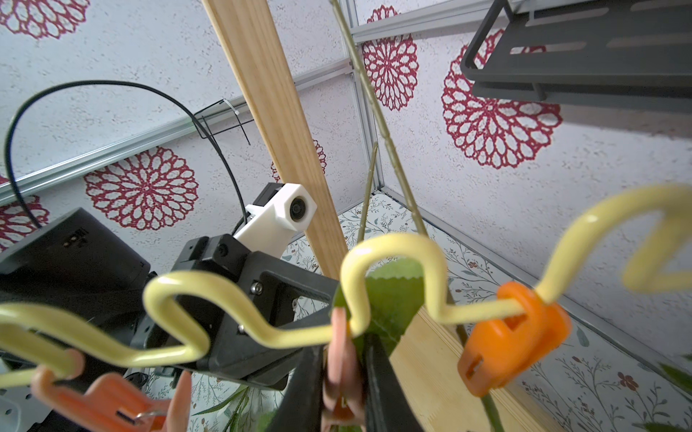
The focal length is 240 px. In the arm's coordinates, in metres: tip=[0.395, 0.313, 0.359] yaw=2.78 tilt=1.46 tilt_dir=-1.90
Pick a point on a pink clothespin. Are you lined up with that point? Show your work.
Pink clothespin: pixel (342, 359)
Spot straight below the gripper: (344, 349)
Offset right in the picture ≈ 0.003 m
Offset up in the picture ≈ -0.010 m
Picture right, in the arm's axes = (cos(yaw), sin(yaw)) = (cos(2.78), sin(2.78)) = (-0.935, 0.354)
Picture up, in the arm's axes = (-sin(yaw), cos(yaw)) = (-0.354, -0.935)
Move = offset right × picture right + offset up × picture up = 0.003 × (-0.935, 0.354) + (-0.010) × (-0.354, -0.935) = (0.001, 0.010) m
New position = tip + move = (0.395, 0.313) + (0.001, 0.010) = (0.396, 0.323) m
Distance to move = √(0.001² + 0.010²) = 0.010 m
Lined up (within 0.02 m)? 0.010 < 0.02, so yes
